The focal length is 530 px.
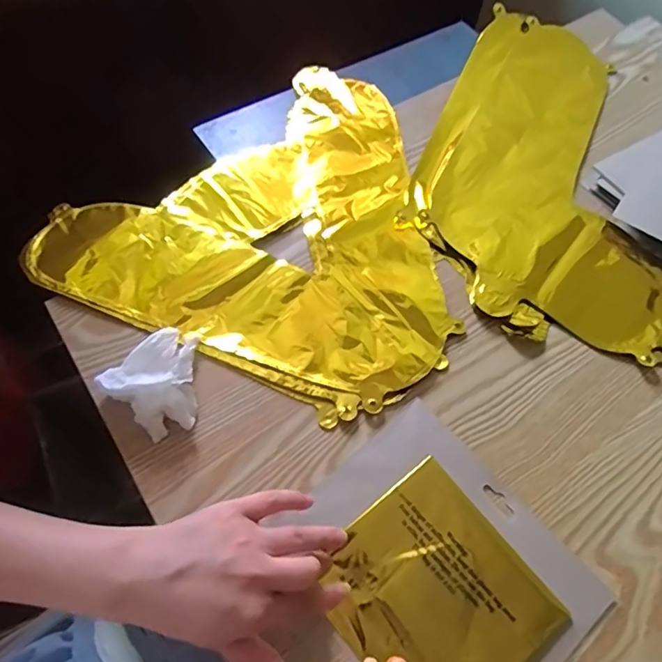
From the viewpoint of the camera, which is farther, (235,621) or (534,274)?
(534,274)

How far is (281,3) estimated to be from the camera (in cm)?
103.7

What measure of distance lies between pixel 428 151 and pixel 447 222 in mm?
97

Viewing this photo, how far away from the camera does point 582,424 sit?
43.6 cm

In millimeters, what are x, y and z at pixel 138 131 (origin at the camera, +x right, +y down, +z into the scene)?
(-385, -399, 1062)

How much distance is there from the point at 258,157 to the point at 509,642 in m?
0.484

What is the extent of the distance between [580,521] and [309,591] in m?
0.212

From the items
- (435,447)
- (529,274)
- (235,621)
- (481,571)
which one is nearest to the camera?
(235,621)

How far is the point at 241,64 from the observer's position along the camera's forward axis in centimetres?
108.6

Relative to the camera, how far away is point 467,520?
0.390m

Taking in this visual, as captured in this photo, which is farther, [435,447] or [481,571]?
[435,447]

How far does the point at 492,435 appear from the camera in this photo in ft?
1.399

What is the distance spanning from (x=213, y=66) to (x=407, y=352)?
0.871 meters

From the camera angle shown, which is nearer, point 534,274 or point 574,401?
point 574,401

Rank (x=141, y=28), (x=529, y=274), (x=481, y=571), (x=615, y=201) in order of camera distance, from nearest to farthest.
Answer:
(x=481, y=571)
(x=529, y=274)
(x=615, y=201)
(x=141, y=28)

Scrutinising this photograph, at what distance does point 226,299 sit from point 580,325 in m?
0.317

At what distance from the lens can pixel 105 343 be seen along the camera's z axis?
0.445m

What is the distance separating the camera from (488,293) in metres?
0.481

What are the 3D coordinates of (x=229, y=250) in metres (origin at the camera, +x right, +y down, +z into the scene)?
(-0.094, -0.074, 0.491)

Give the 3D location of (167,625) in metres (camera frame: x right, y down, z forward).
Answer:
(-0.094, 0.170, 0.307)

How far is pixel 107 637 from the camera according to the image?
0.481 m

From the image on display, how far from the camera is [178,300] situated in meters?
0.472

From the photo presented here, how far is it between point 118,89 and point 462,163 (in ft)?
2.336
